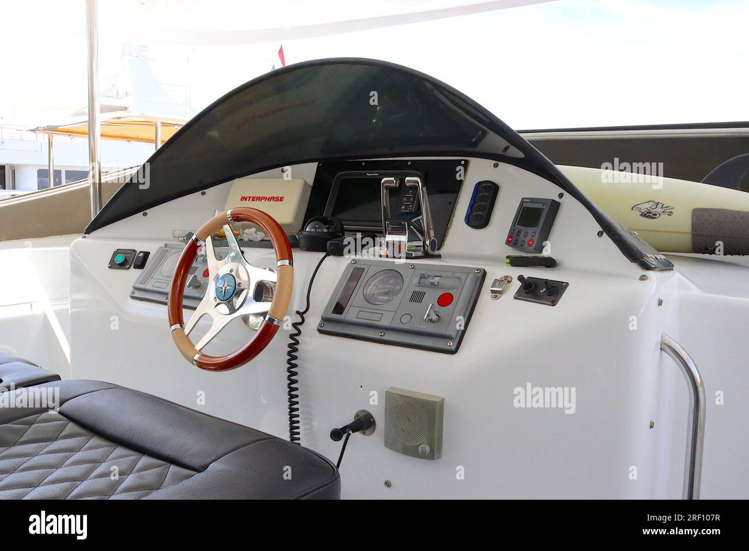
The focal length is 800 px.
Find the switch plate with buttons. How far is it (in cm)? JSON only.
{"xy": [540, 290], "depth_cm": 167.7}
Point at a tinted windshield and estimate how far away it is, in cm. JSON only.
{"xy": [314, 129], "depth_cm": 225.2}
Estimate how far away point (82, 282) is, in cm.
255.0
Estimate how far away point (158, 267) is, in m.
2.404
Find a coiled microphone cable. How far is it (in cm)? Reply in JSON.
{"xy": [294, 363], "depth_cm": 191.0}
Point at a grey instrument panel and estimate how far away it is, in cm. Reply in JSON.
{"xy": [403, 304], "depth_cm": 185.1}
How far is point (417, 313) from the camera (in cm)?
181.2
